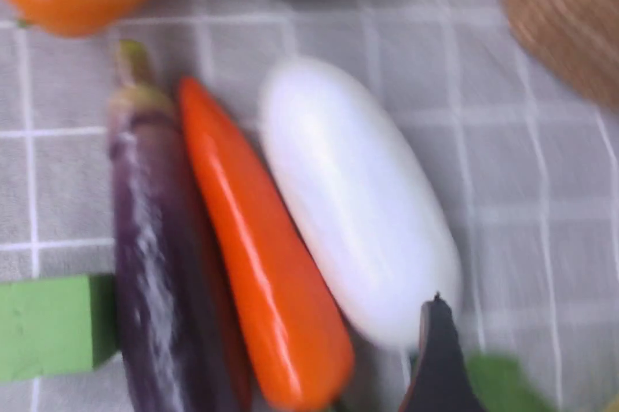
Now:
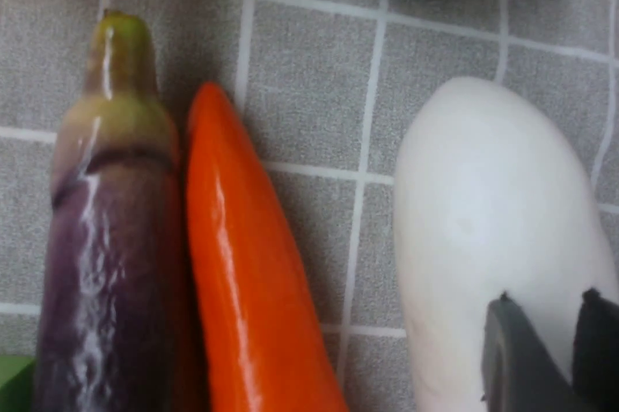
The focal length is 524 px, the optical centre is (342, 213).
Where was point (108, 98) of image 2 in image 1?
[131, 87]
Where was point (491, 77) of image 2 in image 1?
[368, 43]
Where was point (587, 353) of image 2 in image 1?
on the gripper
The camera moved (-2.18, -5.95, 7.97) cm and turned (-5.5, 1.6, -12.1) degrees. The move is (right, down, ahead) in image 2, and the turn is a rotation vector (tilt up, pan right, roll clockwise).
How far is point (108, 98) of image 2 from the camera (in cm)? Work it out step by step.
Same point in image 1: (131, 87)
Lens distortion: small
Corrected for the turn = (131, 87) rotated by (5.5, -1.6, 12.1) degrees = (145, -15)
Disparity in y = -15 - 98 = -113 px
Pixels from centre = -15 - 213 = -228 px
Depth = (focal length * move down - pixels from centre * move ahead) / disparity = (524 * (-5.95) - (-228) * 7.97) / (-113) = (-3117.8 - (-1817.16)) / (-113) = -1300.64 / (-113) = 11.5 cm
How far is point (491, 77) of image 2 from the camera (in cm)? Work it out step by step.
Same point in image 1: (368, 43)
Lens distortion: small
Corrected for the turn = (368, 43) rotated by (5.5, -1.6, 12.1) degrees = (396, -6)
Disparity in x = 396 - 491 = -95 px
Pixels from centre = 396 - 342 = 54 px
Depth = (focal length * move right - pixels from centre * move ahead) / disparity = (524 * (-2.18) - 54 * 7.97) / (-95) = (-1142.32 - 430.38) / (-95) = -1572.7 / (-95) = 16.6 cm
